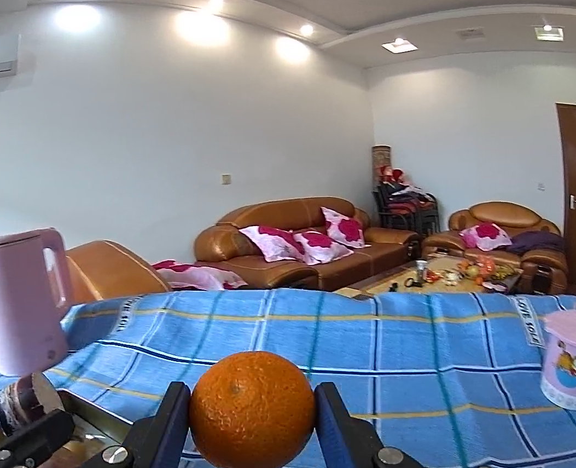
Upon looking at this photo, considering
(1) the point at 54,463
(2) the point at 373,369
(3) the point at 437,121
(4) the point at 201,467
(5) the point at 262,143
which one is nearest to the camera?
(1) the point at 54,463

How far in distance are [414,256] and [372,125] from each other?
2.164 meters

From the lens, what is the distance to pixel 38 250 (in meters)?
0.408

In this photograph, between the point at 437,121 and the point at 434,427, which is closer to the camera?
the point at 434,427

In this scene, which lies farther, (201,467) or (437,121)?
(437,121)

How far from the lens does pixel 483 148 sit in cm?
354.8

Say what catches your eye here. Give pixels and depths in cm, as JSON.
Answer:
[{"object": "round orange", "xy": [251, 422], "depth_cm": 9.1}, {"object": "blue plaid tablecloth", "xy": [437, 364], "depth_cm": 35.6}]

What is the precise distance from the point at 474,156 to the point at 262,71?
2.632 m

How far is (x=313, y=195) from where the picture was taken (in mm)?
3692

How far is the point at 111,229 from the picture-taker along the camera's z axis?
87.16 inches

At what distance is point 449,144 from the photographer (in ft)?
12.623

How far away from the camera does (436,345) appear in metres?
0.378

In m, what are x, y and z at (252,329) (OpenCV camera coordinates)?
(-0.047, 0.128, 0.437)

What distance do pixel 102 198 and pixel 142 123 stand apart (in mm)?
677

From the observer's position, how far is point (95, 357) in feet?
1.295

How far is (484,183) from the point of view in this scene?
11.741 feet

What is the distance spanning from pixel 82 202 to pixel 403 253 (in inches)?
111.38

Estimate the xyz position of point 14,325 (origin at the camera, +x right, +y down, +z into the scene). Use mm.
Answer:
(-398, 113, 357)
